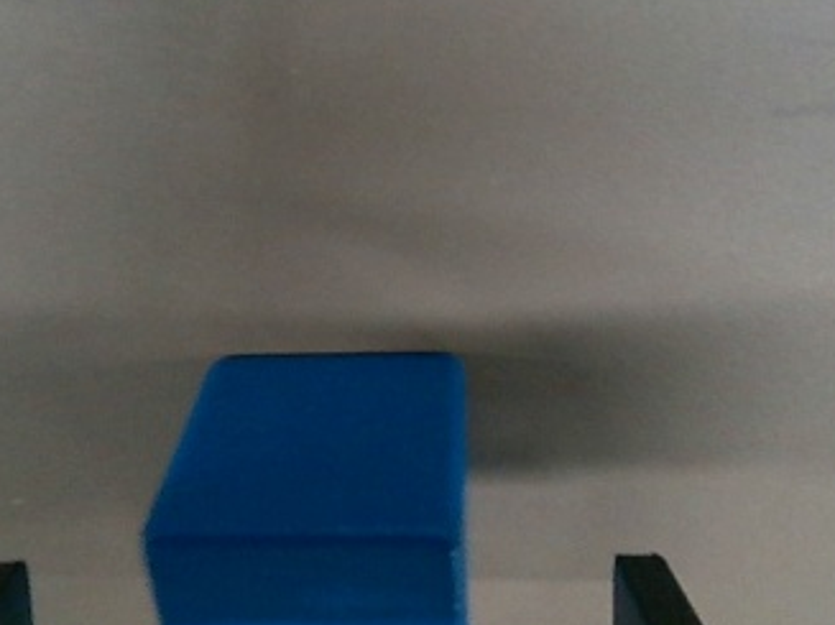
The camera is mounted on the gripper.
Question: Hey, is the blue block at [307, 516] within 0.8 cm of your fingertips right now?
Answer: No

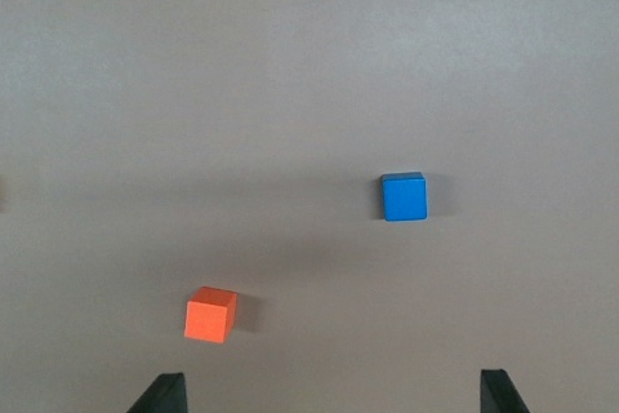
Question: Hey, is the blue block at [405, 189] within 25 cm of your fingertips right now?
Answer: No

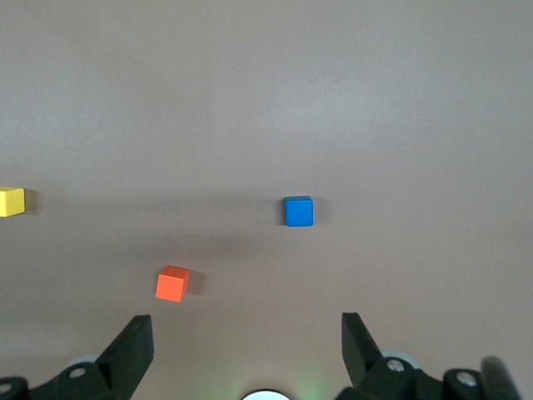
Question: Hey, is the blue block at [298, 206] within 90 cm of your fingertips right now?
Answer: Yes

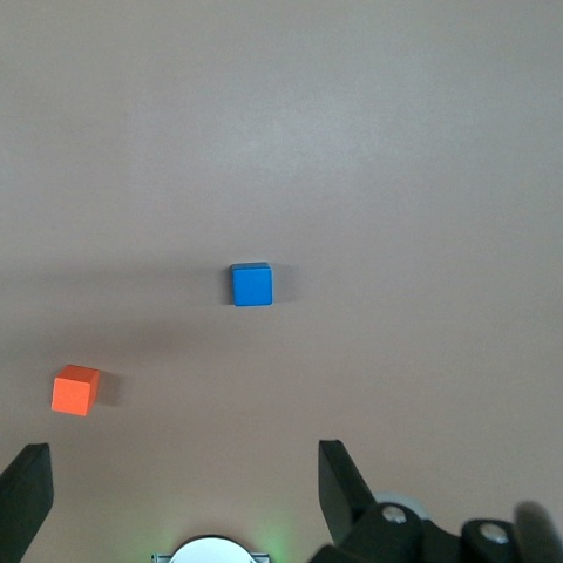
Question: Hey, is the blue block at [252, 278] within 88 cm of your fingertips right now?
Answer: Yes

